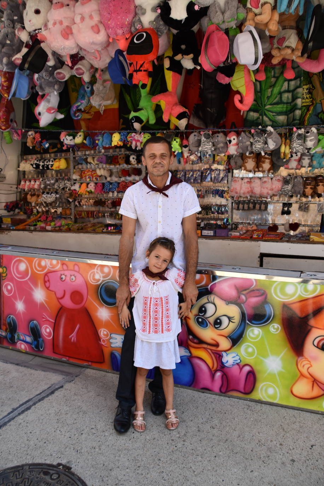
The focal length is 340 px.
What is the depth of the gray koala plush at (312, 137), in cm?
433.2
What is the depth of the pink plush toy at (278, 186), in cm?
485.5
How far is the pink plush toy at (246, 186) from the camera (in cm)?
500.8
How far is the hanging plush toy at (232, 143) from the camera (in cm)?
470.3
